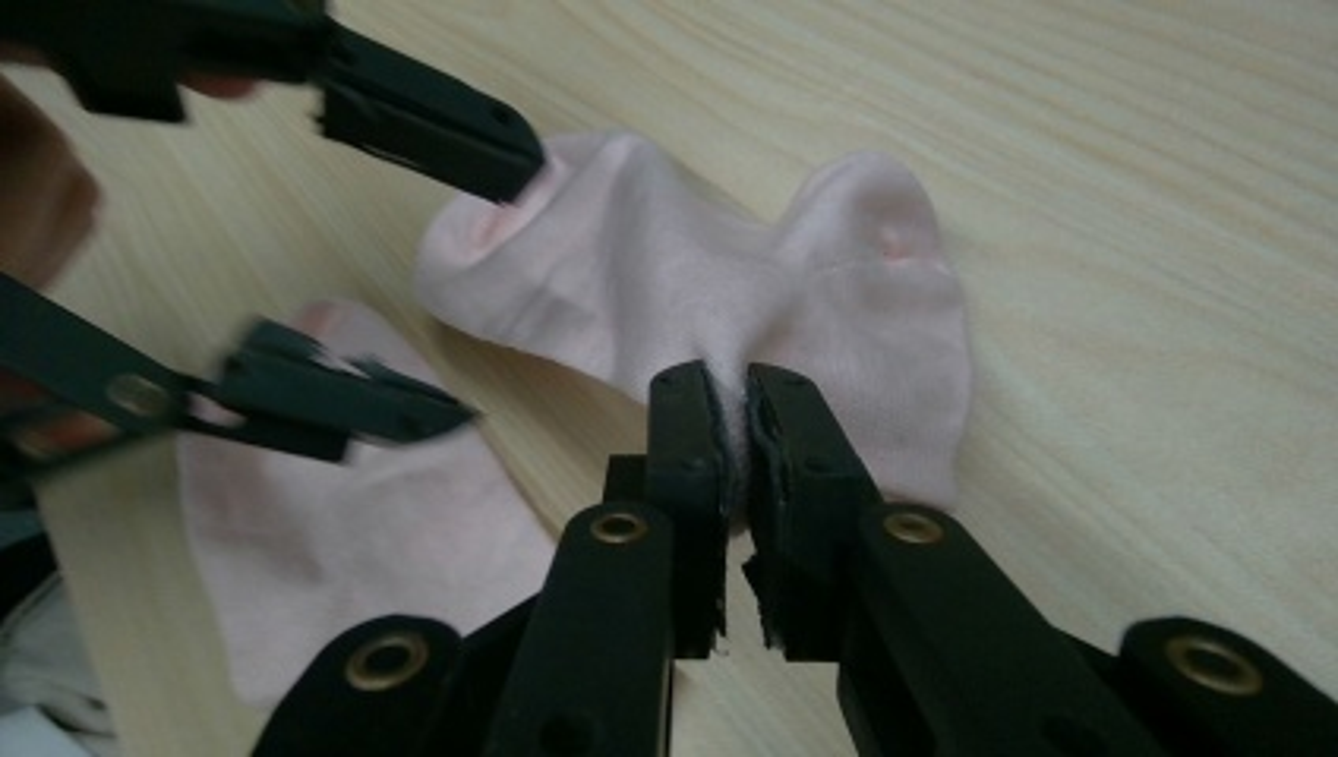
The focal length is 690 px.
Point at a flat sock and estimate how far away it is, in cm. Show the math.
Location: (392, 534)
Edges: (204, 578), (511, 481)
Span in pixels = sqrt((511 - 204)^2 + (578 - 481)^2) = 322 px
Physical span ≈ 9.0 cm
Distance from the camera = focal length * physical span / span in pixels = 690 * 9.0 / 322 = 19.3 cm
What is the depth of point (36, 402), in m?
0.10
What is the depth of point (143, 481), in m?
0.22
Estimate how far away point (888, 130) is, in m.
0.19
